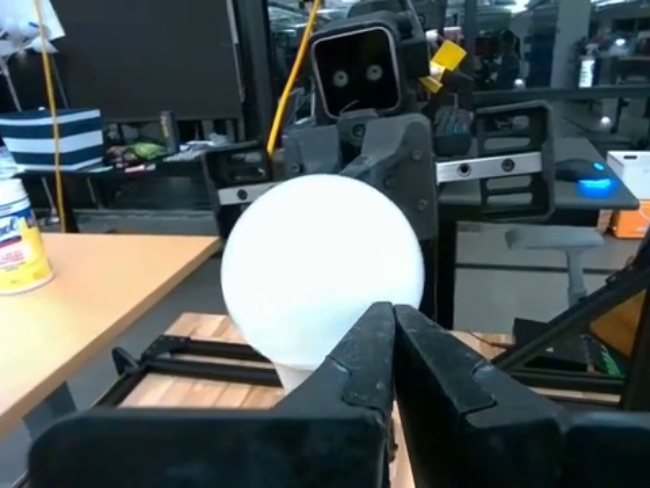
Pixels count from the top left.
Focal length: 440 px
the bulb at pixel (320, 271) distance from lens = 12 cm
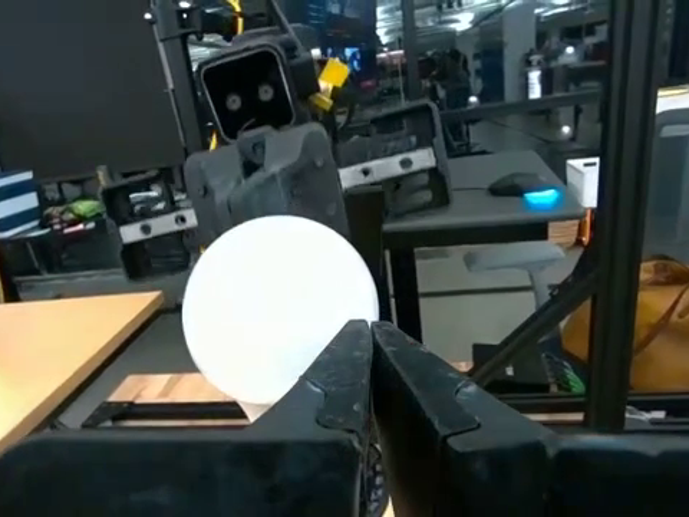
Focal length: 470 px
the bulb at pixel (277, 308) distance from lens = 12 cm
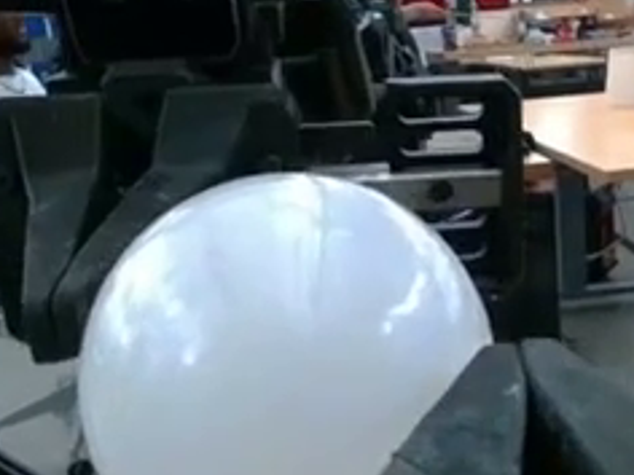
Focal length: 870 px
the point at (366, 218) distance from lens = 12 cm
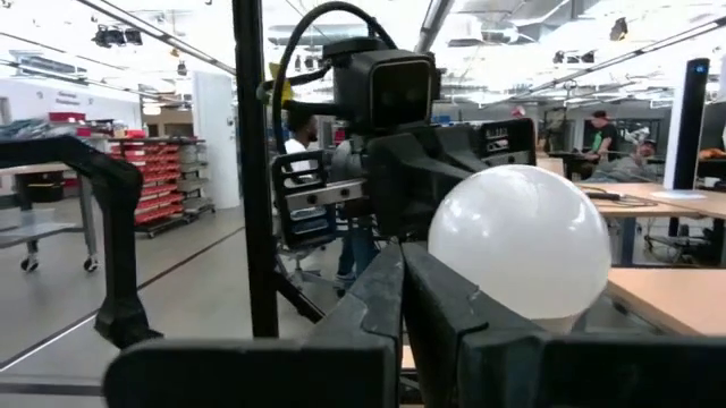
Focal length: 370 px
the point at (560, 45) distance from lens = 461 cm
